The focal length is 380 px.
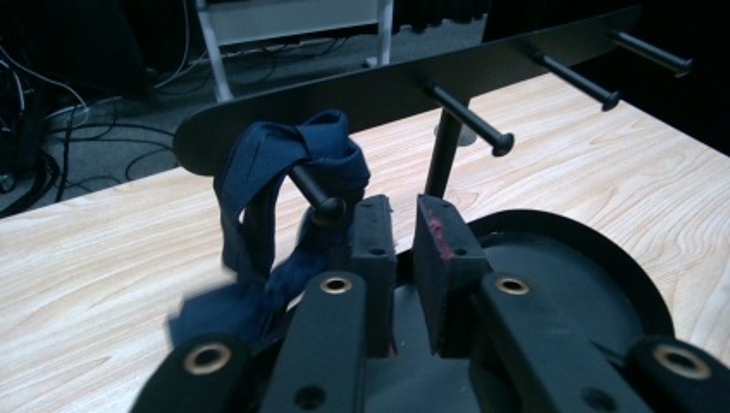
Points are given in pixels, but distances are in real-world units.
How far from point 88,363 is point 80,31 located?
58.06 inches

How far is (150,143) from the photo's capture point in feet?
4.57

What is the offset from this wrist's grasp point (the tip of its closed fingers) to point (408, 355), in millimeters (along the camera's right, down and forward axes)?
(20, 94, 142)

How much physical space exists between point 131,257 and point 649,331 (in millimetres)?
401

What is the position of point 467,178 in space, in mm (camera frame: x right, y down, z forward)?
(104, -30, 382)

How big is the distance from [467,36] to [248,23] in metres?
1.29

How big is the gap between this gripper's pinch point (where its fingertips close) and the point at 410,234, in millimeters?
219

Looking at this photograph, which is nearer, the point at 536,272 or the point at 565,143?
the point at 536,272

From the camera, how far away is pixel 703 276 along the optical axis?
309 mm

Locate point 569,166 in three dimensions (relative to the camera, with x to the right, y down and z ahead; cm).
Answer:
(21.9, -4.4, 40.0)

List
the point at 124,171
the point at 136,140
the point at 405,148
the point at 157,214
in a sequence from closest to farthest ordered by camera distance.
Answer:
the point at 157,214, the point at 405,148, the point at 124,171, the point at 136,140

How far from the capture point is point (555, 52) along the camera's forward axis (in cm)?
17.5

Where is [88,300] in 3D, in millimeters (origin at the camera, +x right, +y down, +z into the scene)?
(-208, 70, 279)

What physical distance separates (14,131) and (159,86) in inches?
22.47

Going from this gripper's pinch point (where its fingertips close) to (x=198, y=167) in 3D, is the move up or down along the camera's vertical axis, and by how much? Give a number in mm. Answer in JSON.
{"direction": "up", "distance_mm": 19}

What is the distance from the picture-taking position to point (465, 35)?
215.2cm

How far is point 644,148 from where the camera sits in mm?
424

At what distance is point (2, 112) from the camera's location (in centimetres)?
123.7

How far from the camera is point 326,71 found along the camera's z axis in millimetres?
1786

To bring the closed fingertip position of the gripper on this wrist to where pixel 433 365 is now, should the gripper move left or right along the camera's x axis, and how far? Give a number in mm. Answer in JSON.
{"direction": "right", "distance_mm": 36}

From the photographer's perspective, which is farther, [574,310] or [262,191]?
[574,310]

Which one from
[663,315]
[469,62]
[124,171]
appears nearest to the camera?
[469,62]

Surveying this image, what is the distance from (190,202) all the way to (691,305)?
43.1 cm

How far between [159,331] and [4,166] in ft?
4.45

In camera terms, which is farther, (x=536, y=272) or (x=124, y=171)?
(x=124, y=171)

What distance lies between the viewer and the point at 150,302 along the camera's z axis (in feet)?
0.92

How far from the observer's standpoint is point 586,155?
1.355ft
